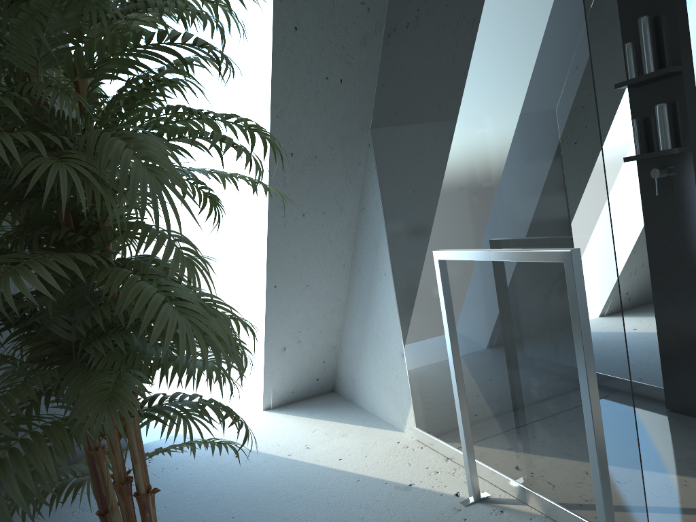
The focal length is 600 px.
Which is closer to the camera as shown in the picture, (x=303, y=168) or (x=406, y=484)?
(x=406, y=484)

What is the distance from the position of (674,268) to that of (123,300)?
217 centimetres

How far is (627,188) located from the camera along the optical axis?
8.58ft

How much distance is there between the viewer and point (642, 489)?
1.51 m

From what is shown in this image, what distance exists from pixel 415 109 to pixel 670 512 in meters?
1.53

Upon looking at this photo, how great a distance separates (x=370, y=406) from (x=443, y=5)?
196cm

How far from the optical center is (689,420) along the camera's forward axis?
242cm

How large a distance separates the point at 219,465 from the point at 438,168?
1.65 m

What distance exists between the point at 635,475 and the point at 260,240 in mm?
1813

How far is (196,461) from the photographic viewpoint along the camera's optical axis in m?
2.80

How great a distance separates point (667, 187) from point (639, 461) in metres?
1.28

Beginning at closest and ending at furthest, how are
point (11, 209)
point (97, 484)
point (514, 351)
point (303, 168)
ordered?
point (11, 209) → point (97, 484) → point (514, 351) → point (303, 168)

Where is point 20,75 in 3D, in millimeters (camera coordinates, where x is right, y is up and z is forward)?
(-690, 392, 1271)

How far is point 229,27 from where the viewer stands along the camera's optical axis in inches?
59.4

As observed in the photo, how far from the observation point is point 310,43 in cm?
221

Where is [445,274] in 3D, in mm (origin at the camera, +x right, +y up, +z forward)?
(320, -43, 1976)

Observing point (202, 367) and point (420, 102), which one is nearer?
point (202, 367)

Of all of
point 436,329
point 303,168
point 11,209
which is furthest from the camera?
point 303,168

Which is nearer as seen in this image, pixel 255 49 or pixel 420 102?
pixel 420 102

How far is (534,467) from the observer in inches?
74.8

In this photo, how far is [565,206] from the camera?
158 cm

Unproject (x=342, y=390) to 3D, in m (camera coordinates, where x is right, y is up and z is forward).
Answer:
(-0.03, -0.74, 3.44)

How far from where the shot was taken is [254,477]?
2525 millimetres
